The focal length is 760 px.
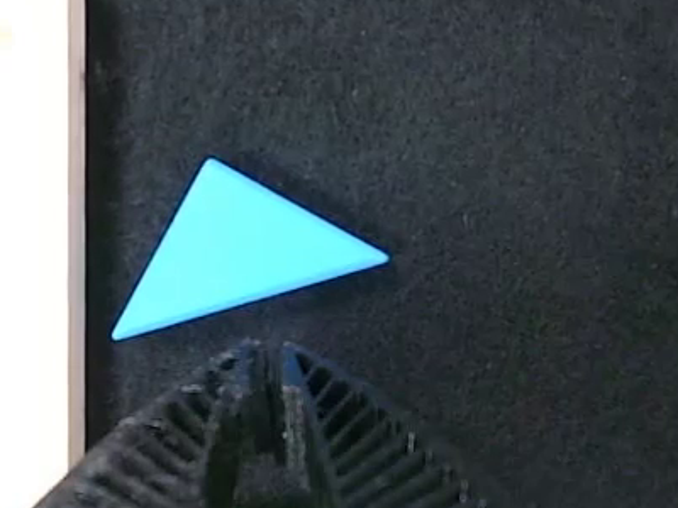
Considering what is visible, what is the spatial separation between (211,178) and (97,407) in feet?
0.151

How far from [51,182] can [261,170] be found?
0.035 meters

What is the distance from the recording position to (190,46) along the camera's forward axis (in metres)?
0.133

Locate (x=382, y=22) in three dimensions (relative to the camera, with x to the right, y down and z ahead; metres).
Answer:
(0.007, -0.040, 0.133)

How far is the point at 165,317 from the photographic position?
126mm

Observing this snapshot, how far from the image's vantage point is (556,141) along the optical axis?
13.4 cm

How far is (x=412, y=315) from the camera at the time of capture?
13.5 cm

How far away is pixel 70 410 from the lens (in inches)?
5.19

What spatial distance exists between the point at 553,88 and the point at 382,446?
69 mm

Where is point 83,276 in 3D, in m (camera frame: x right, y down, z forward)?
(-0.045, 0.004, 0.135)

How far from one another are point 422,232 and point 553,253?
0.077 feet

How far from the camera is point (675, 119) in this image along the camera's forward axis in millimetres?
133

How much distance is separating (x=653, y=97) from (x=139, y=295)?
0.309ft

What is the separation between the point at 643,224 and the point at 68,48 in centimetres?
10.2

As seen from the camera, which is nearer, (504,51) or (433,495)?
(433,495)

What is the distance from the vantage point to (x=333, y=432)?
0.365 ft

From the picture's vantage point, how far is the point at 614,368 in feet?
0.443

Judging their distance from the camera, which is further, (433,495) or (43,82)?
(43,82)

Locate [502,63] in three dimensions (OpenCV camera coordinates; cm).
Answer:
(2.8, -3.3, 13.3)

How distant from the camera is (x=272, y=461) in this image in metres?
0.135
